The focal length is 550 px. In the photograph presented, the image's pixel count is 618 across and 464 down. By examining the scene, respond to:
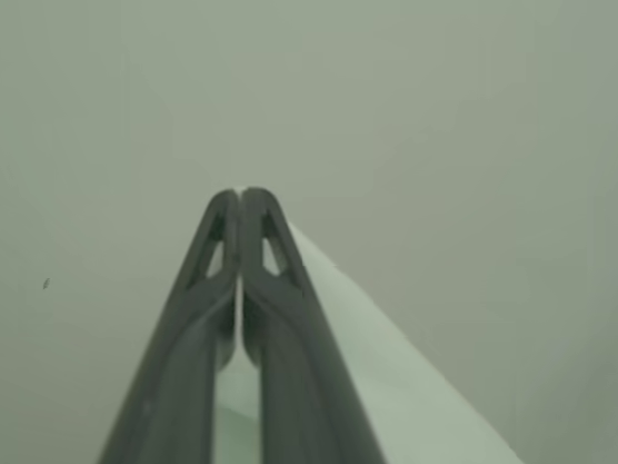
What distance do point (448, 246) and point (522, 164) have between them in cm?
9.0

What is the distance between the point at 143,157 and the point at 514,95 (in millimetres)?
289

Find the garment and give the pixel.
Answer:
(410, 436)

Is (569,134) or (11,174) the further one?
(569,134)

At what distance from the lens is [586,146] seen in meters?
0.485

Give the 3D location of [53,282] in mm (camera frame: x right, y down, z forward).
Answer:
(-193, 39, 392)

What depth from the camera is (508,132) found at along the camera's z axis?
0.446m

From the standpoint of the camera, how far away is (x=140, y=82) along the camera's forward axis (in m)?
0.375

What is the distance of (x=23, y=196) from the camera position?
365 mm

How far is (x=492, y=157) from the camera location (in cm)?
44.8

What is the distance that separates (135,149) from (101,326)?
0.144m

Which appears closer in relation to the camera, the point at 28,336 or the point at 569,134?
the point at 28,336

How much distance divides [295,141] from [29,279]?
224 millimetres

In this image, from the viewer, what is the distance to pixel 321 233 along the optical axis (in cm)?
42.5

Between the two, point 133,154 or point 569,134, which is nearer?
point 133,154

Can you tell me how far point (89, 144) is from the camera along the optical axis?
0.376 meters

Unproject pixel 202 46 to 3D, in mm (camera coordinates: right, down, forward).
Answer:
(-74, -131, 368)

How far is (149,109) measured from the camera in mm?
384
